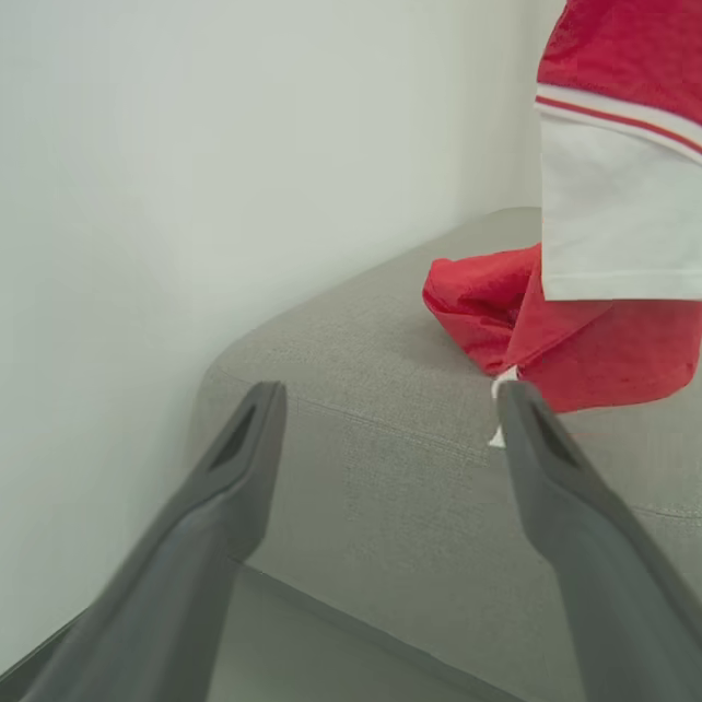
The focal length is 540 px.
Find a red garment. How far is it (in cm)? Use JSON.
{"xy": [604, 351], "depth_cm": 37.0}
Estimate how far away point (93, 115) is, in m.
0.469
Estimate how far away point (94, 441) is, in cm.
55.2
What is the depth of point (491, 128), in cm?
127.2
